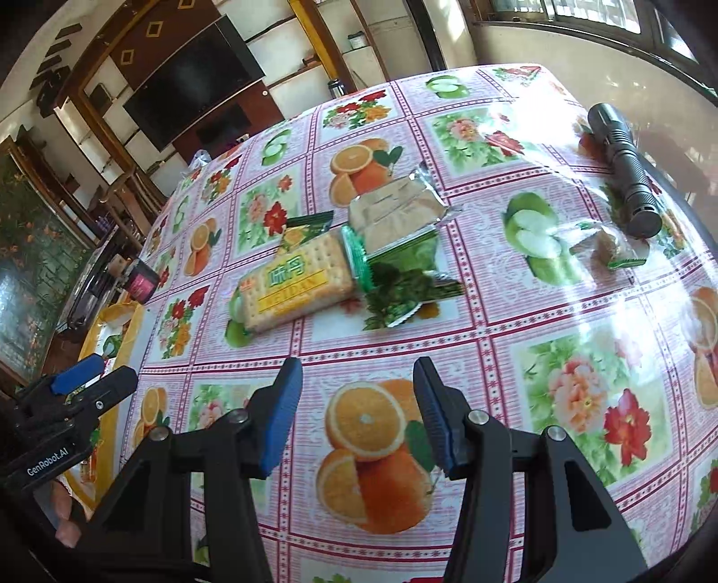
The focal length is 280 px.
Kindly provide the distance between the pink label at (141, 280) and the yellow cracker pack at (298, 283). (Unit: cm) 33.0 cm
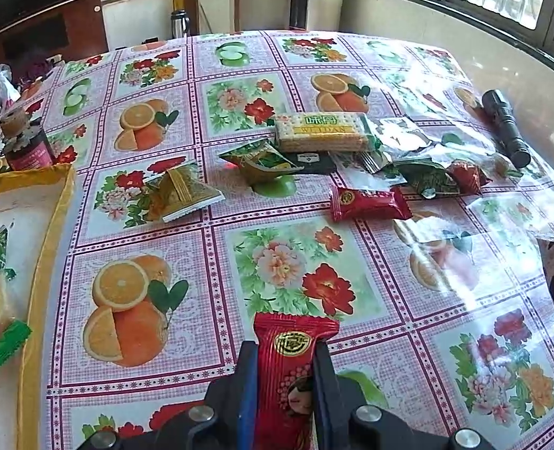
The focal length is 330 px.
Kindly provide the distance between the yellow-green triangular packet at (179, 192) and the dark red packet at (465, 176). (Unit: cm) 26.4 cm
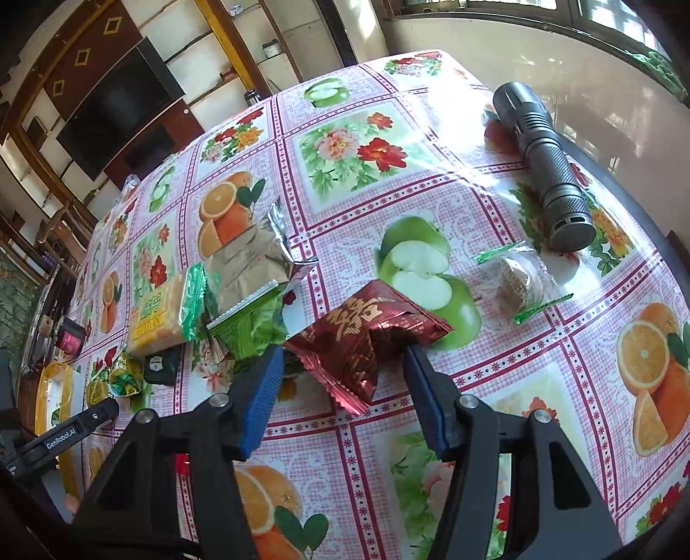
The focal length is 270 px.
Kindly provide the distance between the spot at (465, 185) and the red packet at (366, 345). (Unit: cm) 12.8 cm
